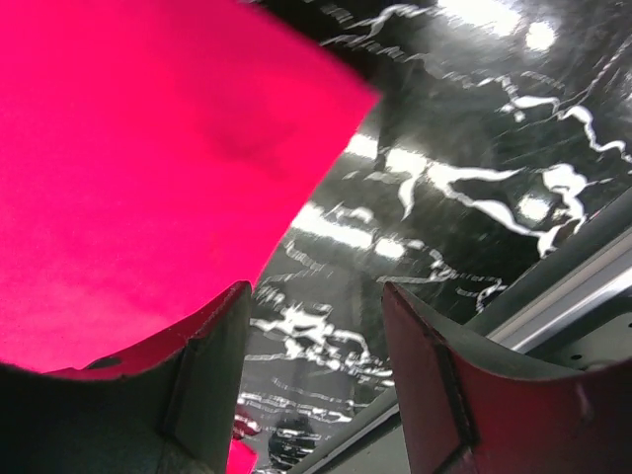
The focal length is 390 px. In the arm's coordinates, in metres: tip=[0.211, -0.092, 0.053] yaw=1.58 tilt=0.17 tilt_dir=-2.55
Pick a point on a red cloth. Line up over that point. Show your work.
Red cloth: pixel (172, 128)
Going straight down, the gripper lands at: (325, 217)
Offset right in the image: about -0.061 m
Offset up in the image: about 0.045 m
Image right, in the arm's axes = (cos(yaw), sin(yaw)) = (cos(1.58), sin(1.58)) = (-0.009, 1.000)
Image up, in the arm's axes = (-sin(yaw), cos(yaw)) = (-1.000, -0.009)
Move = offset right * image right + offset up * image up = -0.061 * (-0.009, 1.000) + 0.045 * (-1.000, -0.009) = (-0.044, -0.061) m
Goal = tip + move = (0.211, -0.092) + (-0.044, -0.061) = (0.167, -0.153) m
Distance to move = sqrt((-0.044)^2 + (-0.061)^2) = 0.075 m
Lined up already (within 0.02 m)? 0.075 >= 0.02, so no
